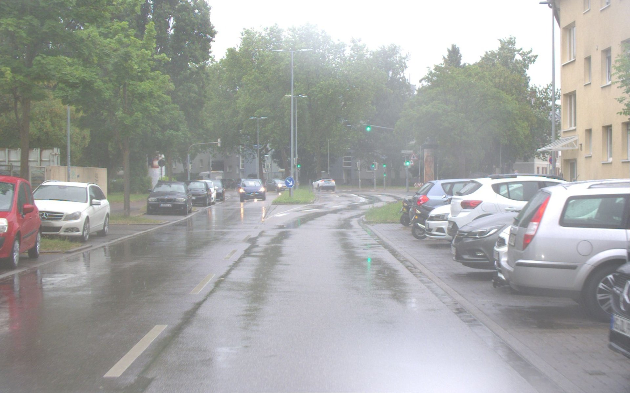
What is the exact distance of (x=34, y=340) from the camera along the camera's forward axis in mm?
10604

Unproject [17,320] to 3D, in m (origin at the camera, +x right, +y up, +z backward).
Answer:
(-4.98, -2.15, -19.00)

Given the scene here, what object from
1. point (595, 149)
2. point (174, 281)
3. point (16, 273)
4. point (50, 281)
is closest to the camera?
point (174, 281)

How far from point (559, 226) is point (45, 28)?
14975 millimetres

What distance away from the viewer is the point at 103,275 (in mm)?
27967

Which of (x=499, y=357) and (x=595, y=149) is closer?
(x=499, y=357)

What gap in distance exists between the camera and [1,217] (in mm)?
18943

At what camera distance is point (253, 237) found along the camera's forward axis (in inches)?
1081

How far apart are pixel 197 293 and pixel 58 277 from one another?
1288 centimetres

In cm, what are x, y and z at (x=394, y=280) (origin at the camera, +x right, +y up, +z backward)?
(120, -130, -1665)

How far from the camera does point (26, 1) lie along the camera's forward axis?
81.5 feet

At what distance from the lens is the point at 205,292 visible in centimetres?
1453

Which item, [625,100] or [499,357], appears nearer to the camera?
[499,357]

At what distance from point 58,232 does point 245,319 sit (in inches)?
612

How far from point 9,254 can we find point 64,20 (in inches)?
272

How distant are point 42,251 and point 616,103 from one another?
23.3 m

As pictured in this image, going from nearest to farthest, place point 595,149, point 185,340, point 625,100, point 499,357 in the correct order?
point 499,357, point 185,340, point 625,100, point 595,149

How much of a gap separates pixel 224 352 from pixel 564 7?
39.0 m

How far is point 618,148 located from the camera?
38.9 m

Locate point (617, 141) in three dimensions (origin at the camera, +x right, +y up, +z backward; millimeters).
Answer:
(10543, 1759, -38957)

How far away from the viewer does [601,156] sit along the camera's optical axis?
133 feet

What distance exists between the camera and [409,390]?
8.08 meters
